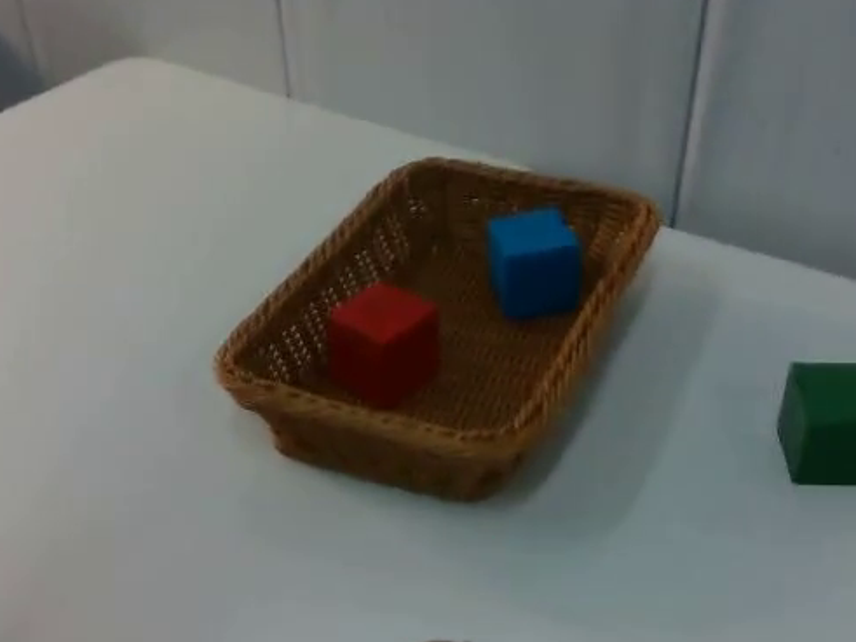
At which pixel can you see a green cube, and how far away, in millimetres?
column 839, row 423, 560 millimeters
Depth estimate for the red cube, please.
About 606 millimeters
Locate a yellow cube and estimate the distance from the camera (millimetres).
Not visible
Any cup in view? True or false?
False
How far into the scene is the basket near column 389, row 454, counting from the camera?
About 572 millimeters
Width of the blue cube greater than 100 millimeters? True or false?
False
